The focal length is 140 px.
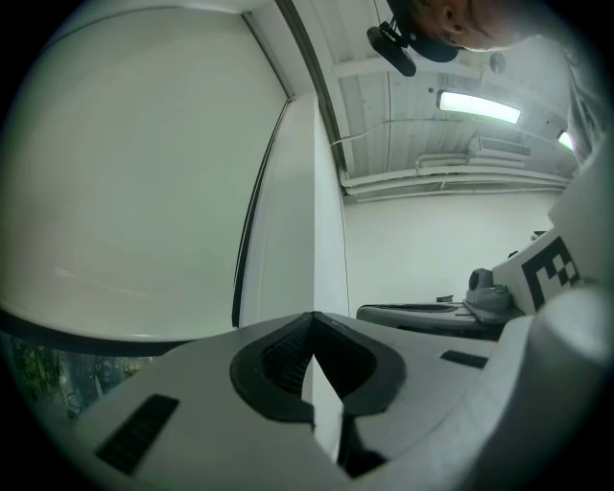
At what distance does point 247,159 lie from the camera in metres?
0.438

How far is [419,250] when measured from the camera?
1510mm

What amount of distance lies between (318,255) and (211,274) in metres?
0.266

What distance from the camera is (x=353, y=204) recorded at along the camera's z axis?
79.74 inches

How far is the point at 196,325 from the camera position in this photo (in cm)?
23.6

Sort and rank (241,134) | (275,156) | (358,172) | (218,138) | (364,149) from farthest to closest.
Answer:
(358,172) → (364,149) → (275,156) → (241,134) → (218,138)

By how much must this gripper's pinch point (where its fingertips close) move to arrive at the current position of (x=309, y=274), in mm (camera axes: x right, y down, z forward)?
(-5, 19, 224)

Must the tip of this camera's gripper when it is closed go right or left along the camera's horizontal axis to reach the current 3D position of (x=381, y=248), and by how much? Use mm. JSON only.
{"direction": "right", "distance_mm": 901}

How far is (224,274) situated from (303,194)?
1.038 feet

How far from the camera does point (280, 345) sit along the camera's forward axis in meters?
0.069

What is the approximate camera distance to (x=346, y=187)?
1731 mm

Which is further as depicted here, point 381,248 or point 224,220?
point 381,248

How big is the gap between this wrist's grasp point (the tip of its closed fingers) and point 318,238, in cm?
29.3

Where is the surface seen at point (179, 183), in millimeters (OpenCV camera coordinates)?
(-264, -124, 228)

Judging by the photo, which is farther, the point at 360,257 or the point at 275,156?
the point at 360,257

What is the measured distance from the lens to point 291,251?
0.373m

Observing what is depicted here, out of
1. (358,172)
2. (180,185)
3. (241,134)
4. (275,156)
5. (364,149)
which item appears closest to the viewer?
(180,185)

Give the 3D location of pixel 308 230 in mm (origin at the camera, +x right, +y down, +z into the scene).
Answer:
(1, -35, 376)

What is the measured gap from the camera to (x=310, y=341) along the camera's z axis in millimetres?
98

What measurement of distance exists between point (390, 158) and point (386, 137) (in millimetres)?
340

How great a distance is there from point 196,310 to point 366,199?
212.6cm

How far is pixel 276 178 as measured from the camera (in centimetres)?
49.8

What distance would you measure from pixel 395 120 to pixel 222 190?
1.808 meters

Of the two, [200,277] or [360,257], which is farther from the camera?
[360,257]

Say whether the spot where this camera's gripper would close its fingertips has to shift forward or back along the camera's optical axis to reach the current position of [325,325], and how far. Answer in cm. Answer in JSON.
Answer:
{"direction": "back", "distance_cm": 2.2}

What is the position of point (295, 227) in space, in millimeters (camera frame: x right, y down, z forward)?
(-33, -44, 394)

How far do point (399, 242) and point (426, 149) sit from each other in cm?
126.4
